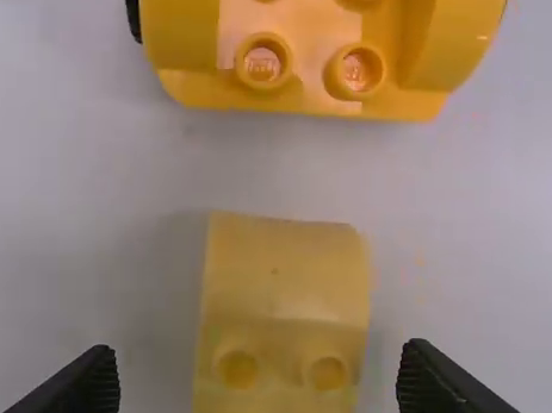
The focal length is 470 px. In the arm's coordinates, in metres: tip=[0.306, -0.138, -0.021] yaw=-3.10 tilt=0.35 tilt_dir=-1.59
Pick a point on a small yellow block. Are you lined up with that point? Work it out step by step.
Small yellow block: at (278, 314)
Going straight down, the gripper lands at: (260, 368)
Error right in the picture: about 0.003 m
Error up in the picture: about 0.016 m
Picture right, in the arm's axes = (cos(yaw), sin(yaw)) = (cos(-3.10), sin(-3.10)) = (-0.999, -0.042)
Picture up, in the arm's axes = (-sin(yaw), cos(yaw)) = (0.042, -0.999)
Move = error right * picture right + error up * picture up = 0.003 * (-0.999, -0.042) + 0.016 * (0.042, -0.999) = (-0.002, -0.016) m
New position = tip + move = (0.306, -0.138) + (-0.002, -0.016) = (0.304, -0.154) m
Distance to move = sqrt((-0.002)^2 + (-0.016)^2) = 0.016 m
Lined up (within 0.02 m)? 0.016 < 0.02, so yes
